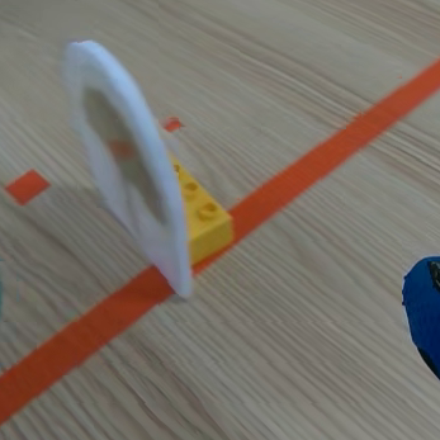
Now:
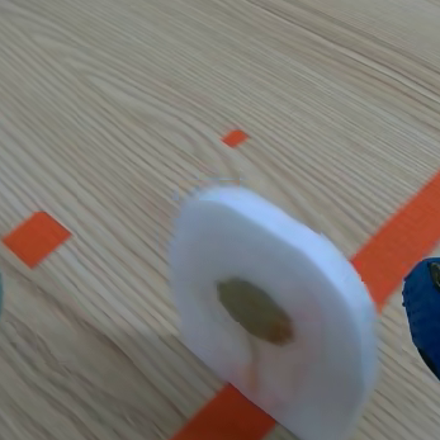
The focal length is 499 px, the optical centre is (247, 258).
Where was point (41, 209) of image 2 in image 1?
[32, 169]
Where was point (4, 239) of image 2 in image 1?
[6, 187]
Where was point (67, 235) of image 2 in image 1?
[48, 185]
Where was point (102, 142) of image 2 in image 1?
[79, 127]
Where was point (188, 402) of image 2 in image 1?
[112, 284]
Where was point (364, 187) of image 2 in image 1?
[257, 157]
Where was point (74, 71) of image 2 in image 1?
[66, 80]
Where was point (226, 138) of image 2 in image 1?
[166, 126]
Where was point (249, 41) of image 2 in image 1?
[195, 59]
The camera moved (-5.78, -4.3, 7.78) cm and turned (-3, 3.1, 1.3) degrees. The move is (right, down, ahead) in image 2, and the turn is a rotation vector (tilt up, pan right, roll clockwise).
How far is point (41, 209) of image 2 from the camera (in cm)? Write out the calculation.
Match in image 1: (32, 169)
Lens distortion: small
With the camera's turn undone = (32, 169) rotated by (3, -3.1, -1.3) degrees = (-6, 145)
Parallax in y = 145 - 209 = -64 px
Pixels from centre = 145 - 258 = -113 px
Depth = (focal length × move down - pixels from centre × move ahead) / parallax = (499 × (-4.3) - (-113) × 7.78) / (-64) = (-2145.7 - (-879.14)) / (-64) = -1266.56 / (-64) = 19.8 cm
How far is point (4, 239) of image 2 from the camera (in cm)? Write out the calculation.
Match in image 1: (6, 187)
Lens distortion: small
With the camera's turn undone = (6, 187) rotated by (3, -3.1, -1.3) degrees = (-32, 164)
Parallax in y = 164 - 239 = -75 px
Pixels from centre = 164 - 258 = -94 px
Depth = (focal length × move down - pixels from centre × move ahead) / parallax = (499 × (-4.3) - (-94) × 7.78) / (-75) = (-2145.7 - (-731.32)) / (-75) = -1414.38 / (-75) = 18.9 cm
